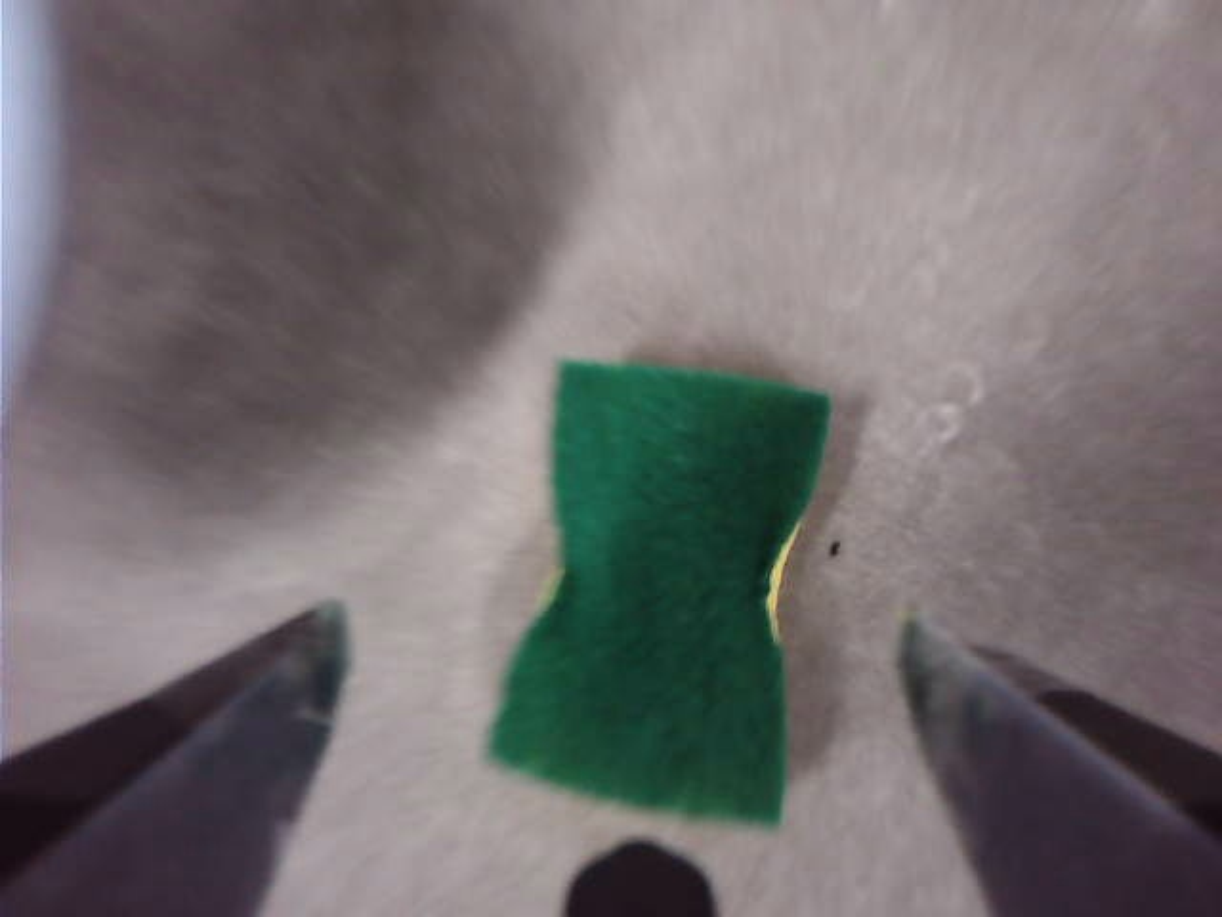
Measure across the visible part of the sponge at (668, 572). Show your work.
Real size: about 10.1 cm
Edges: (630, 803), (702, 371)
Size in the image = sqrt((702 - 630)^2 + (803 - 371)^2) = 438 px
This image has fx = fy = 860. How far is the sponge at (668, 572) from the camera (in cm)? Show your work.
Depth = focal length * real size / size in the image = 860 * 10.1 / 438 = 19.8 cm
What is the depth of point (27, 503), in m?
0.25
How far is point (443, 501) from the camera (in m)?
0.24
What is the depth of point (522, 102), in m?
0.27
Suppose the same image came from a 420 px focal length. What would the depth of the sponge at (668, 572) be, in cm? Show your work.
Depth = focal length * real size / size in the image = 420 * 10.1 / 438 = 9.7 cm
